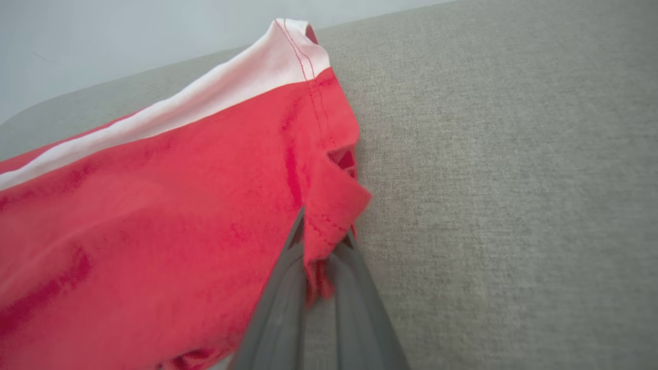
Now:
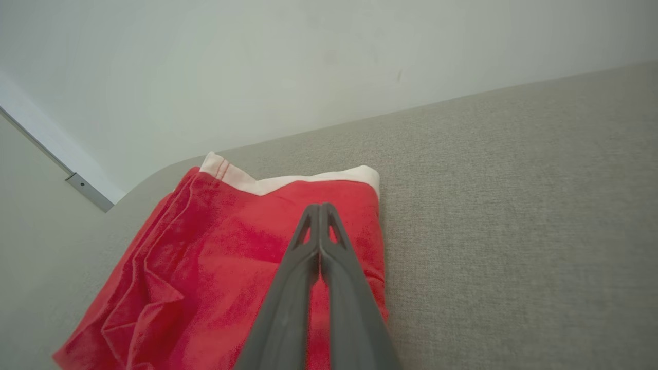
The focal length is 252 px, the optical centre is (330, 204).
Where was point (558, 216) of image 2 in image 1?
[555, 268]
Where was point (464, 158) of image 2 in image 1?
[406, 127]
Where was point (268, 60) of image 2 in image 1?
out of view
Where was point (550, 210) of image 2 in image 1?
[542, 254]
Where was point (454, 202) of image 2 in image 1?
[383, 221]
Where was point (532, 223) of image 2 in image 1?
[511, 283]
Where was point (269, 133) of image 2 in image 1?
[157, 61]
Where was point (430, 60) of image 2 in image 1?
out of view
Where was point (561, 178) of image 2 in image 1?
[562, 181]
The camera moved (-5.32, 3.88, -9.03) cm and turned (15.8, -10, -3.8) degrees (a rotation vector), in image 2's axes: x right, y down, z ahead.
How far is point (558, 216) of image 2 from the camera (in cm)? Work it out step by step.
Match in image 1: (555, 268)
Lens distortion: too large to triangulate
Estimated depth ≈ 14.8 cm
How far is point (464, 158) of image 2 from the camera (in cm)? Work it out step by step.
Match in image 1: (406, 127)
Lens distortion: small
Without the rotation = (406, 127) rotated by (-15.8, 10, 3.8) degrees = (456, 203)
Shift in y = 203 - 158 = 45 px
Pixels from centre = 203 - 204 = -1 px
Depth = (focal length * move down - pixels from centre * move ahead) / shift = (252 * 3.88 - (-1) * (-9.03)) / 45 = (977.76 - 9.03) / 45 = 968.73 / 45 = 21.5 cm
